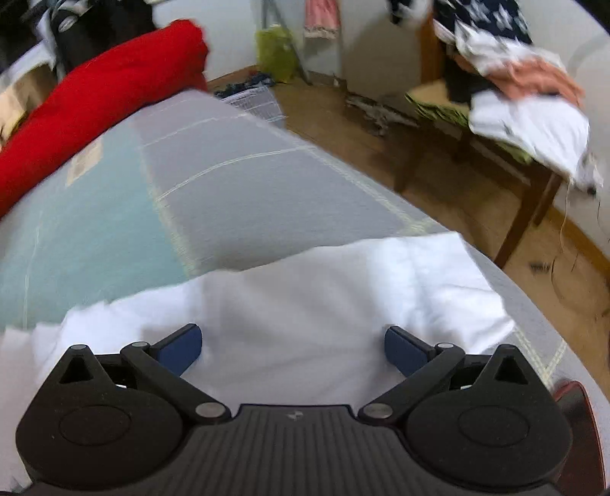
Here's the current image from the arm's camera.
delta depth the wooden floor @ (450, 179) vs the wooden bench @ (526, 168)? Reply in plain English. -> 50.2 cm, approximately.
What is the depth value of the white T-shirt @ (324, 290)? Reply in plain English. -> 15.3 cm, roughly.
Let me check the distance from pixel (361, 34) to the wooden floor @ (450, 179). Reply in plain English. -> approx 80.5 cm
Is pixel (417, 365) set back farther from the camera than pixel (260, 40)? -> no
